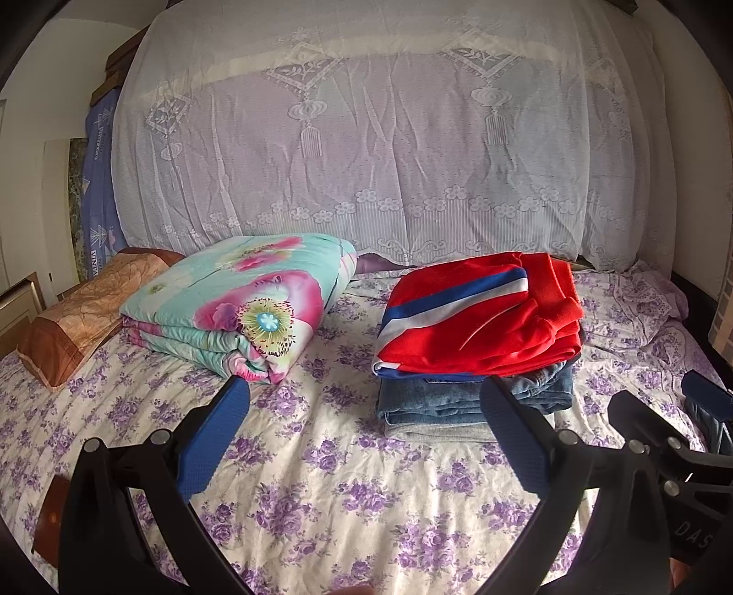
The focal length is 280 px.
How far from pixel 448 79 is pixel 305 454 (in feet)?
2.575

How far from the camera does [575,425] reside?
30.3 centimetres

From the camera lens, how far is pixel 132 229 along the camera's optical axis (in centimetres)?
74.4

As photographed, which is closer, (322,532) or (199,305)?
(322,532)

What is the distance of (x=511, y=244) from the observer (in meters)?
0.595

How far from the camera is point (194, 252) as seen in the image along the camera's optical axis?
81.7cm

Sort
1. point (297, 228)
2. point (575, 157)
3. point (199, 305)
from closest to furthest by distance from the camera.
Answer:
point (199, 305) → point (575, 157) → point (297, 228)

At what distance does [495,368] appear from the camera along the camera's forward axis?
26.6cm

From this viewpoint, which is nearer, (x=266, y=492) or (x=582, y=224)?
(x=266, y=492)

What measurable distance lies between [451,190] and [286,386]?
0.544m

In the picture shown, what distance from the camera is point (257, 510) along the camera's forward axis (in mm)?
220

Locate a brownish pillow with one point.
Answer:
(83, 316)

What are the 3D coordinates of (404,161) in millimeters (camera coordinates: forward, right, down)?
(607, 96, -330)

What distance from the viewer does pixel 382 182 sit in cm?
64.1

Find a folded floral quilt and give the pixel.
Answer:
(238, 302)

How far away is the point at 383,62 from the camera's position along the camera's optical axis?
1.652 ft

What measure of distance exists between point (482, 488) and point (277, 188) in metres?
0.760

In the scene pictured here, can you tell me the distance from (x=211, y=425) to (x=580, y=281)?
2.446ft

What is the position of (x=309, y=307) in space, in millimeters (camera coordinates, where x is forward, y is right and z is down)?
(477, -93, 12)
